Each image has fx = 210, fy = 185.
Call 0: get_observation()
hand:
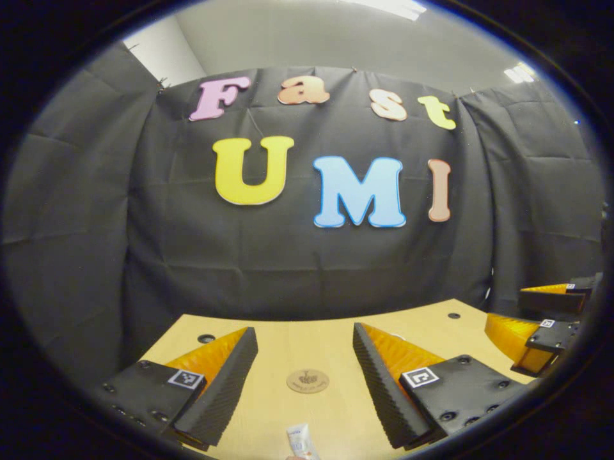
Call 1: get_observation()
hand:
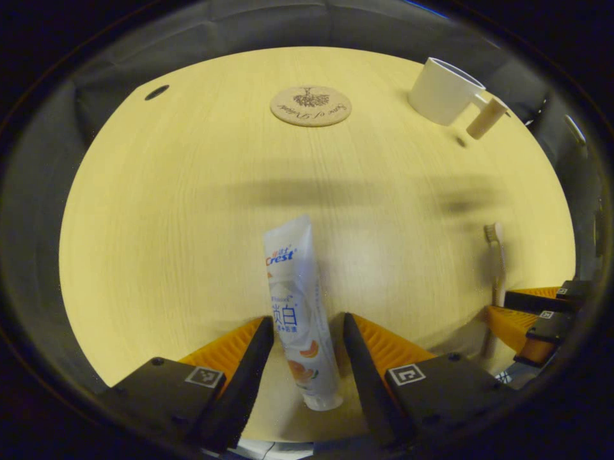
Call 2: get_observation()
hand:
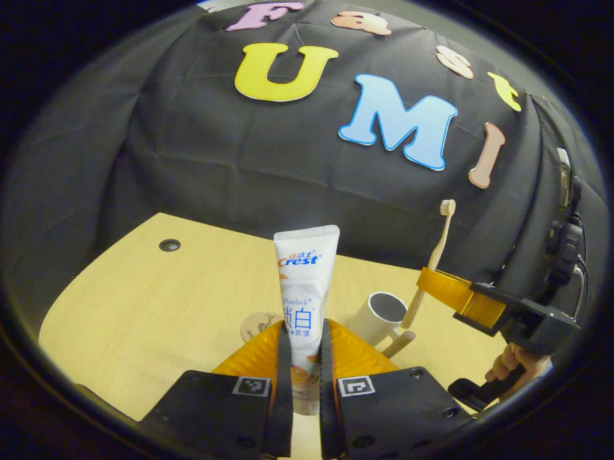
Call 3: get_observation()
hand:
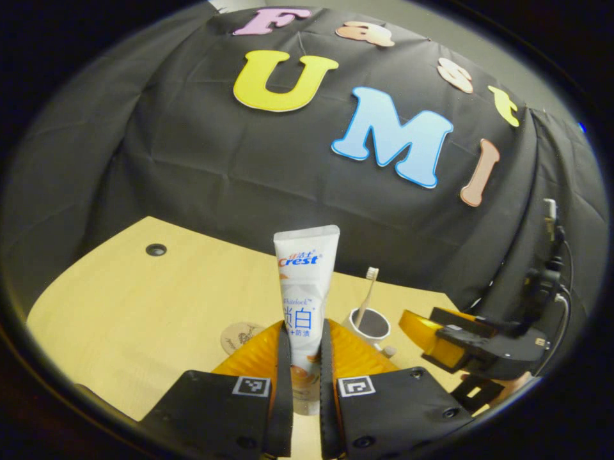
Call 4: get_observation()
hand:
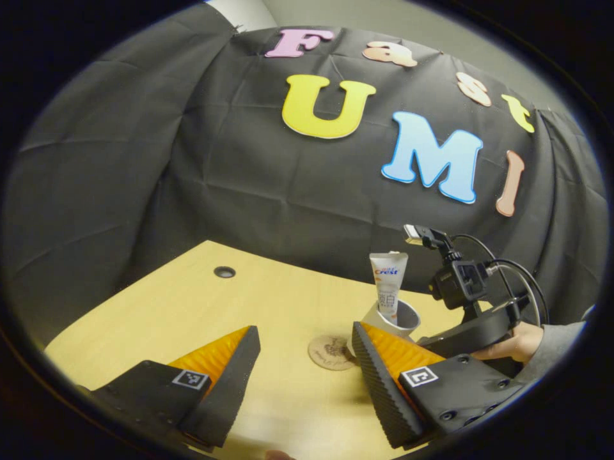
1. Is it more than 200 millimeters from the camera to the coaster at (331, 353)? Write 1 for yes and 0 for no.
1
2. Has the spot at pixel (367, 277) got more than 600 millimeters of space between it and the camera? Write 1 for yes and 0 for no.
1
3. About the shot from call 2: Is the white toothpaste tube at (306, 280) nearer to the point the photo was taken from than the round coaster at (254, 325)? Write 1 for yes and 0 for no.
1
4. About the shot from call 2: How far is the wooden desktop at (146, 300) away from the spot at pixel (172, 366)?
175 millimeters
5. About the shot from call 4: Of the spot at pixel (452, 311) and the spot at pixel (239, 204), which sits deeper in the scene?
the spot at pixel (239, 204)
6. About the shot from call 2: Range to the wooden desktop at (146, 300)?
302 millimeters
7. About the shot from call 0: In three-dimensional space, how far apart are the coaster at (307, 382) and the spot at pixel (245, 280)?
583 millimeters
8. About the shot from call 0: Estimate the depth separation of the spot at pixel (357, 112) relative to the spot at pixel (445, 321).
217 millimeters
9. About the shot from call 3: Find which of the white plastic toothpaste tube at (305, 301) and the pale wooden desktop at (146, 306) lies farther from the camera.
the pale wooden desktop
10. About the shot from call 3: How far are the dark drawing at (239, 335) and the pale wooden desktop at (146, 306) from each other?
205 millimeters
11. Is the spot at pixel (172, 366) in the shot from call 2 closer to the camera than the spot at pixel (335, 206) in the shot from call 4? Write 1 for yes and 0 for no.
1
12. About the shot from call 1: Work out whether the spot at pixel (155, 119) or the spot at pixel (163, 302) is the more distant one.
the spot at pixel (155, 119)
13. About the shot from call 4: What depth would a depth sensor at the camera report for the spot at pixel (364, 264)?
825 millimeters
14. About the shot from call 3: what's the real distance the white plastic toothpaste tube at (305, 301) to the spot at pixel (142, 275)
465 millimeters
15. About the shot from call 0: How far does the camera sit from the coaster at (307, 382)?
386 millimeters
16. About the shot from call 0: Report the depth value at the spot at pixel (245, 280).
862 millimeters
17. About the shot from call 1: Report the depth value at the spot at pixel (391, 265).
159 millimeters
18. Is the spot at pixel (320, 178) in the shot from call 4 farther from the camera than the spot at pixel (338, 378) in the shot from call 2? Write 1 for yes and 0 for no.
1
